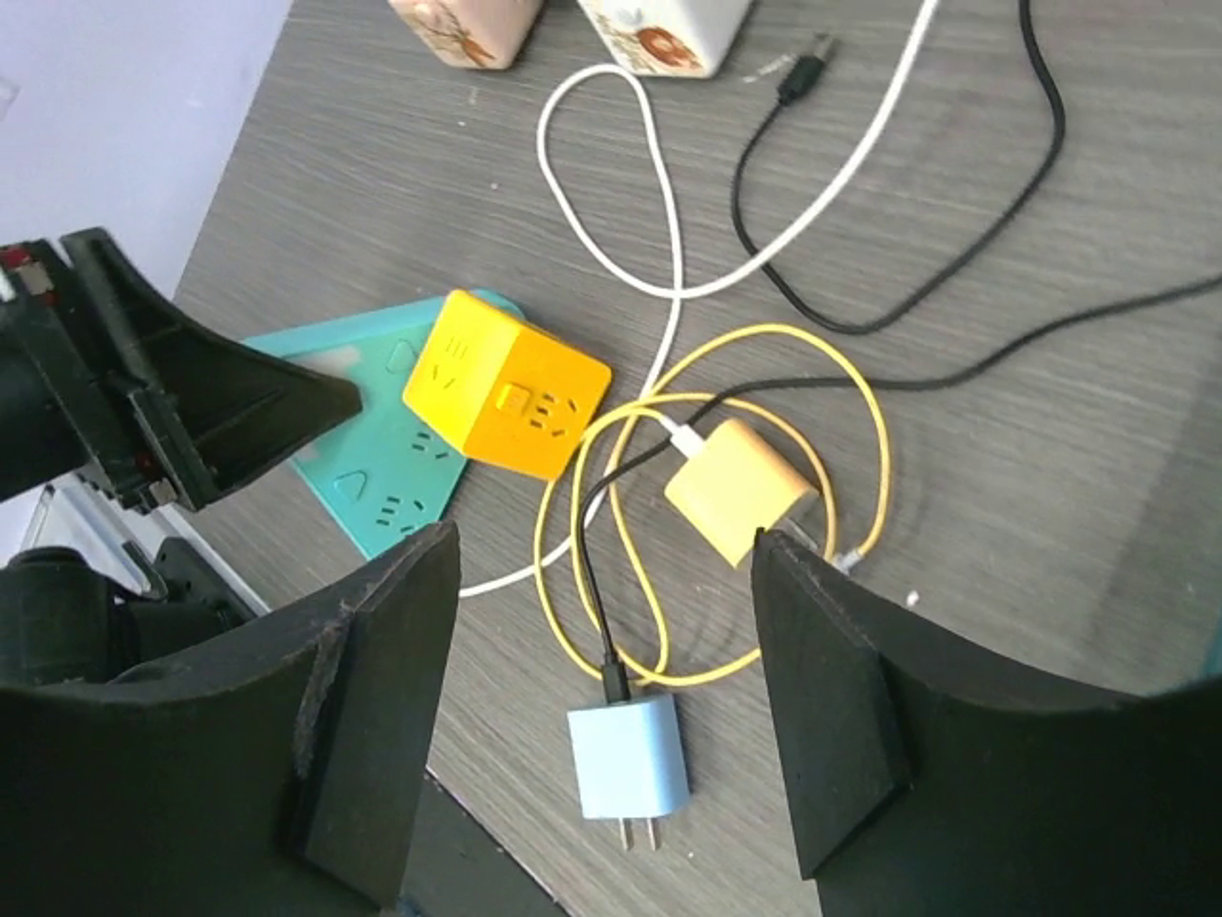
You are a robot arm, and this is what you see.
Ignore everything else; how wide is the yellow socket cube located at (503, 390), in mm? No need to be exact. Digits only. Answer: 79
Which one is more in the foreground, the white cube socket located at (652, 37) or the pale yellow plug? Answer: pale yellow plug
